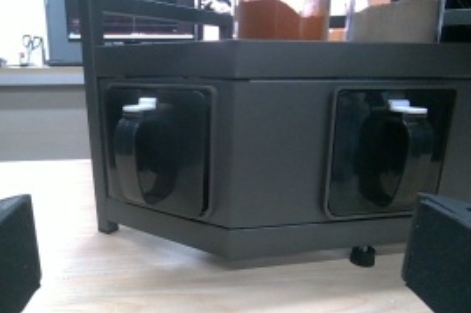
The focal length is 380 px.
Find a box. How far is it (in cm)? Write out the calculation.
Location: (275, 147)
Edge pixels: (283, 252), (308, 42)
Size in the image = sqrt((308 - 283)^2 + (252 - 42)^2) = 211 px
Real size ≈ 13.6 cm
Depth = focal length * real size / size in the image = 380 * 13.6 / 211 = 24.5 cm
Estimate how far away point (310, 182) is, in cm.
25.2
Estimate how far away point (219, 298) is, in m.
0.237
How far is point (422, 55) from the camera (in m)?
0.246
